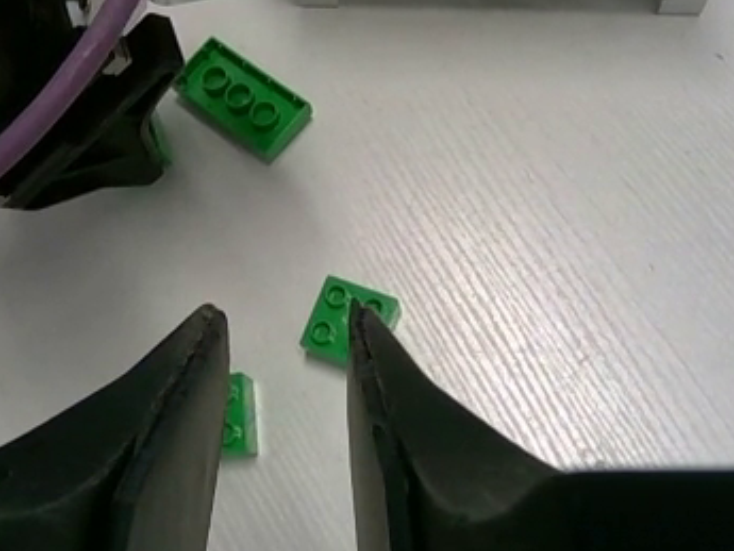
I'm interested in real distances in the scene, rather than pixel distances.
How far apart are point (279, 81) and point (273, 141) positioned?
3.1cm

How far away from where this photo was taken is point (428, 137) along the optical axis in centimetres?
38.0

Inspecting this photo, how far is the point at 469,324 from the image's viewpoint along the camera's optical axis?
13.94 inches

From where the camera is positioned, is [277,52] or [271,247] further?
[277,52]

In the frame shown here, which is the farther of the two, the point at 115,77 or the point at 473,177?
the point at 473,177

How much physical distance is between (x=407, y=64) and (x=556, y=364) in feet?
0.51

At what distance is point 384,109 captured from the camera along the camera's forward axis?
1.268ft

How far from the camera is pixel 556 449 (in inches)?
13.23

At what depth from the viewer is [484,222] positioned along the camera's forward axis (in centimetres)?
36.6

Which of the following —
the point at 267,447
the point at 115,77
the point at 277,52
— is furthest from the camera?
the point at 277,52

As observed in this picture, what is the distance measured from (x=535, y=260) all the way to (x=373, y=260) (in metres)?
0.07

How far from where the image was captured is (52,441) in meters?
0.09

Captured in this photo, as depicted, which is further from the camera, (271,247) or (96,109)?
(271,247)

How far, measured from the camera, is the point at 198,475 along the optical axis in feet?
0.41

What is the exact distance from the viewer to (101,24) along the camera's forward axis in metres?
0.20

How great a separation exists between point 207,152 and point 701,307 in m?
0.23

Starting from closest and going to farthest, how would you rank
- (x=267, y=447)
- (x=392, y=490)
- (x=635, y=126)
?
1. (x=392, y=490)
2. (x=267, y=447)
3. (x=635, y=126)

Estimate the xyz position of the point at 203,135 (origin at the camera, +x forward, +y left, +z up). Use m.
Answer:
(0.392, 0.078, 0.067)

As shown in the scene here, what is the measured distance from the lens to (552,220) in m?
0.36

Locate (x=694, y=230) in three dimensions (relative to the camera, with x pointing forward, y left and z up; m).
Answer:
(0.356, -0.137, 0.019)

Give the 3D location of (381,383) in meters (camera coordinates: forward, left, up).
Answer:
(0.109, -0.002, -0.014)

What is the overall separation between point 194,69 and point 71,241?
101 millimetres

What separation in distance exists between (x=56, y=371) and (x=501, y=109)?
23.2cm
